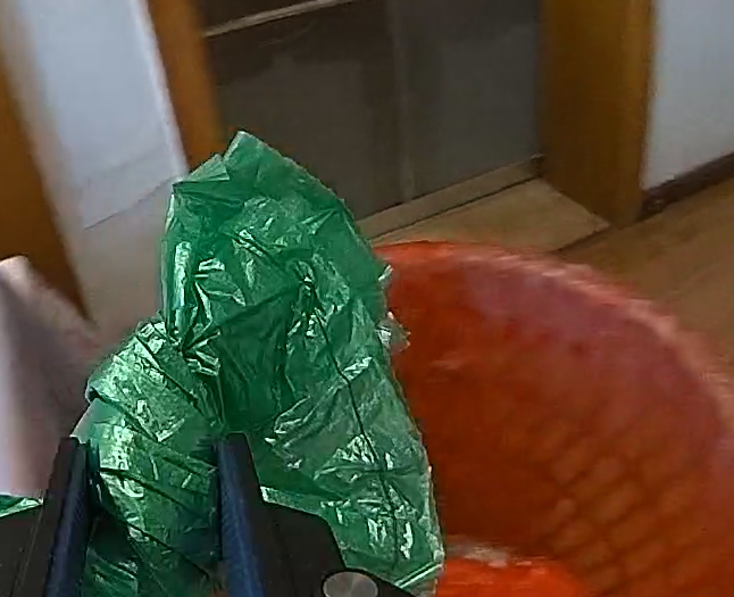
Using depth, how far is pixel [424, 1] from pixel [64, 489]?
(a) 72.3 cm
(b) 145.8 cm
=> b
Does pixel [424, 1] sit beyond the 60 cm mark from the camera?
(a) Yes
(b) No
=> a
I'd like the distance from the camera to pixel [64, 489].
(a) 9.5 cm
(b) 16.9 cm
(c) 30.3 cm
=> a
How far away from the viewer does pixel [576, 505] sit?
(a) 37.7 cm
(b) 94.4 cm
(c) 59.6 cm
(d) 149.3 cm
=> a
More than 20 cm between the camera and pixel [732, 467]?
(a) Yes
(b) No
=> a
